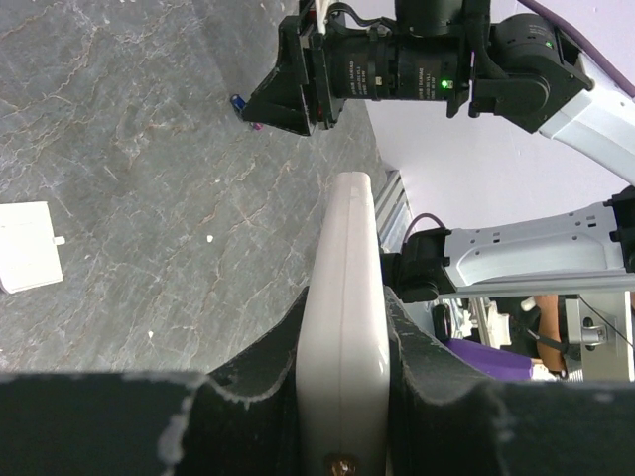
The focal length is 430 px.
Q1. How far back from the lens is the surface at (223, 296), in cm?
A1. 39.5 centimetres

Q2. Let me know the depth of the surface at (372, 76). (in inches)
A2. 13.8 inches

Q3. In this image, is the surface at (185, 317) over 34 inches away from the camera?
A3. no

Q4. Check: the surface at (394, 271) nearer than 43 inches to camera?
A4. yes

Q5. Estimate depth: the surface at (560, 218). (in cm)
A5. 47.5 centimetres

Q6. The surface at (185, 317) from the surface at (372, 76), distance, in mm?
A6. 249 millimetres

